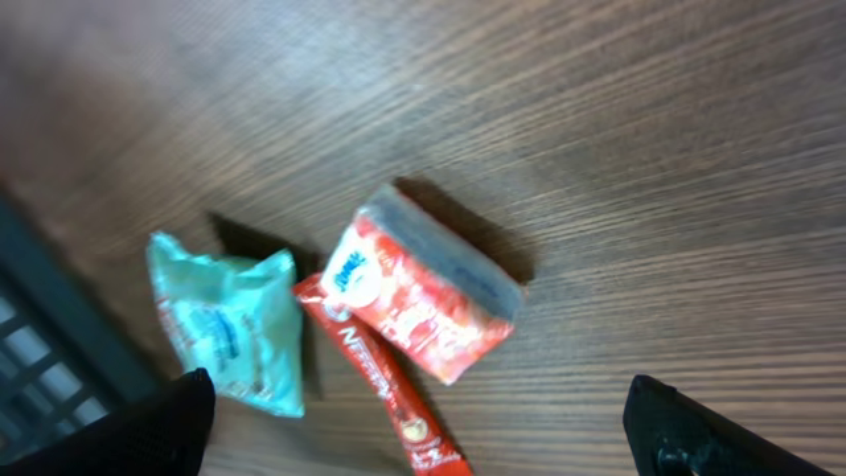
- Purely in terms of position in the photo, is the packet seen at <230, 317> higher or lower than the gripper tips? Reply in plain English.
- The packet seen at <230, 317> is higher in the photo.
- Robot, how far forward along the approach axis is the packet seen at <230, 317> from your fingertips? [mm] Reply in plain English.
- The approach depth from the fingertips to the packet seen at <230, 317> is about 107 millimeters.
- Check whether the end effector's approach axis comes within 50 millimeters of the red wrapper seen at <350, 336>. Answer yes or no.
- no
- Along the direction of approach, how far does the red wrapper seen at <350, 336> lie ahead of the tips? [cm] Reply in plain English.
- The along-axis distance from the fingertips to the red wrapper seen at <350, 336> works out to 10.6 centimeters.
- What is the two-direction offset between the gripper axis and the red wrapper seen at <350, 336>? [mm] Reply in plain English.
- In gripper coordinates, pointing the fingers straight at the red wrapper seen at <350, 336> calls for a shift of 35 millimeters left and 66 millimeters down.
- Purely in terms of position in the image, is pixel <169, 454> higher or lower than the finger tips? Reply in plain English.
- Pixel <169, 454> is lower in the image.
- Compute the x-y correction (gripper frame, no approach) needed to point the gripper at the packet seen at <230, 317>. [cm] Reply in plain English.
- The alignment correction needed for the packet seen at <230, 317> in the end effector's frame is 9.6 centimeters left and 5.6 centimeters down.
